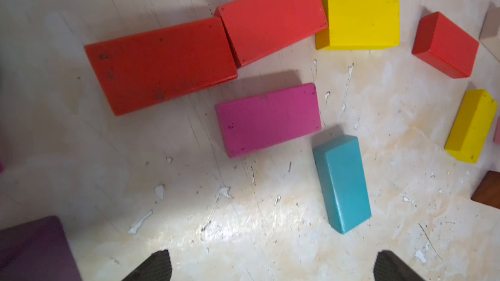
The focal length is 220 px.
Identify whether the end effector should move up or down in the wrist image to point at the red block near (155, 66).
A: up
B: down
A
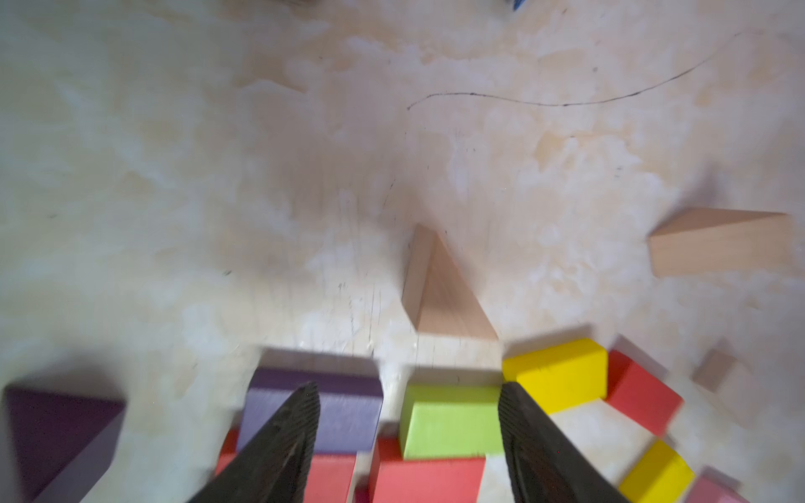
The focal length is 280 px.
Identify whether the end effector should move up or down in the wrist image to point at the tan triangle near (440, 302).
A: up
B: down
A
